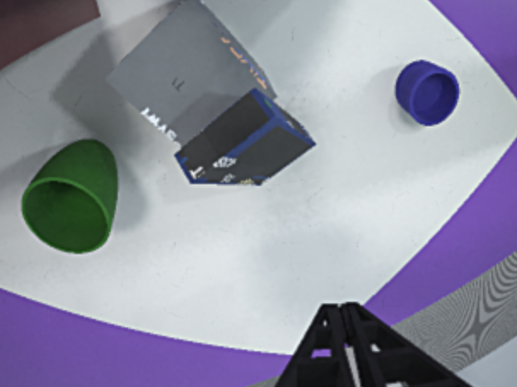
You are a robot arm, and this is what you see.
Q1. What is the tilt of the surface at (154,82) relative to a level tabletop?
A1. 0°

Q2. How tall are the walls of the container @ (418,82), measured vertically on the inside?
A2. 16 millimetres

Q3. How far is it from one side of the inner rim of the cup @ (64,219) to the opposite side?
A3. 49 millimetres

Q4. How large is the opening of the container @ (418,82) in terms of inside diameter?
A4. 34 millimetres

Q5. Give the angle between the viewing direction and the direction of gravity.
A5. 38°

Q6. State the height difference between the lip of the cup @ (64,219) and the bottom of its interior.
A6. 52 millimetres

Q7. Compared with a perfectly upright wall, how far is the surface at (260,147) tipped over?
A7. 45°

